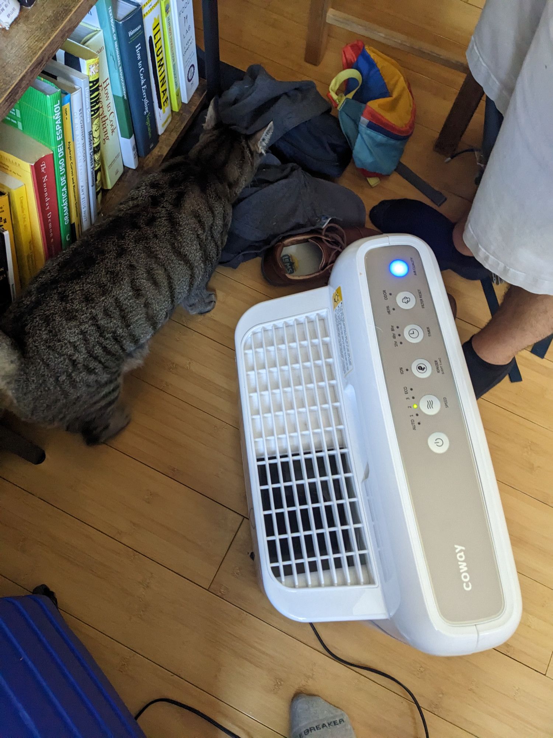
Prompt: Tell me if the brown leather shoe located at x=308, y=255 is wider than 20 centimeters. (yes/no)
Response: no

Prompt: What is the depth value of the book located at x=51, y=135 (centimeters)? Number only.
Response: 90.4

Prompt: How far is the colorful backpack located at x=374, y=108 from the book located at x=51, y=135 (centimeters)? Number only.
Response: 59.4

